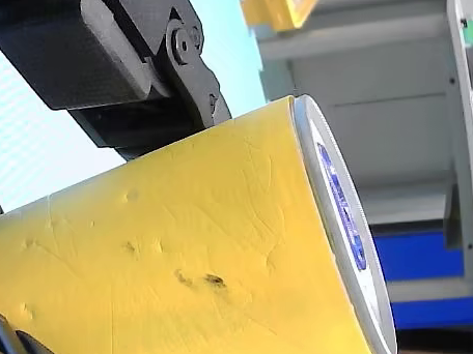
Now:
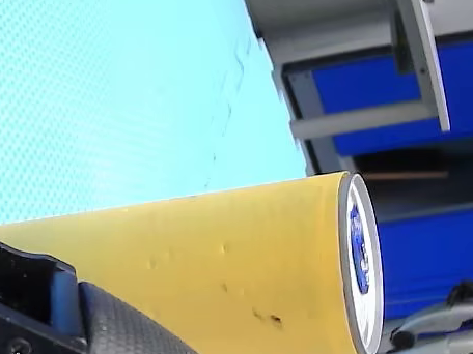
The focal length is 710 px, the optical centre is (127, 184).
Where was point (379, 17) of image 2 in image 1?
[436, 189]
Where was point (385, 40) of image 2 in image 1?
[438, 215]
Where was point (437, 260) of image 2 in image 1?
out of view
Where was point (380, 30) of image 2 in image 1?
[435, 204]
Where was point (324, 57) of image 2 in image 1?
[375, 225]
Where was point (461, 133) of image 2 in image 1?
out of view
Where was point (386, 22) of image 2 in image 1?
[442, 195]
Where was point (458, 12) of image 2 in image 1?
out of view
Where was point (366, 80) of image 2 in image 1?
[413, 254]
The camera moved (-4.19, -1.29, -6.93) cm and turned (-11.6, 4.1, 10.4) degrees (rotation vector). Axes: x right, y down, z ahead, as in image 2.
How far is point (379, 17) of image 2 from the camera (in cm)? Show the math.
Match in image 1: (436, 189)
Lens distortion: too large to triangulate
Estimated depth ≈ 236.1 cm
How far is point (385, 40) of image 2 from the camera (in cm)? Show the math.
Match in image 1: (438, 215)
Lens distortion: too large to triangulate
Estimated depth ≈ 241.2 cm
